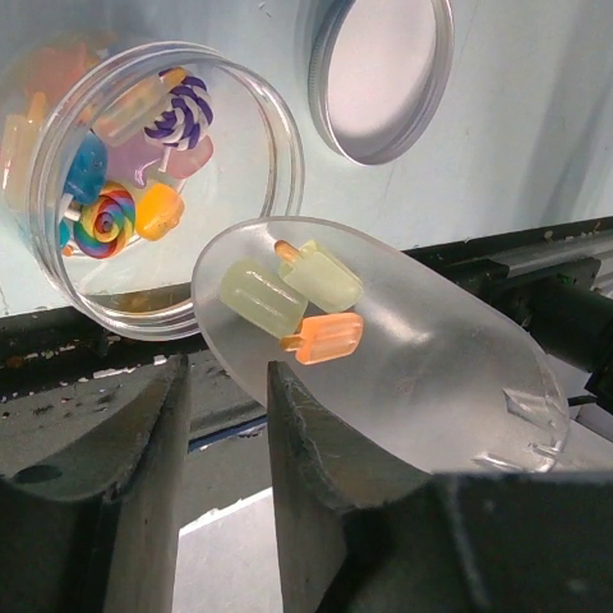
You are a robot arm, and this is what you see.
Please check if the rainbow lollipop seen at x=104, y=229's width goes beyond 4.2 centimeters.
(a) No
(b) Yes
(a)
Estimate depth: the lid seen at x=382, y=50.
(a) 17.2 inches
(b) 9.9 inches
(b)
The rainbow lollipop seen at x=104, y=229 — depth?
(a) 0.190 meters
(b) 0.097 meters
(a)
